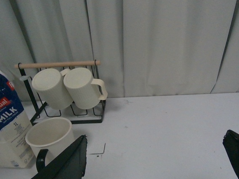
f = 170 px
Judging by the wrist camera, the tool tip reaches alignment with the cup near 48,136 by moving down.
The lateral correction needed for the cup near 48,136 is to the left.
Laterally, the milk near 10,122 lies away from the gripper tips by 24.3 cm to the left.
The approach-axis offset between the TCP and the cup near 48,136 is 21.9 cm.
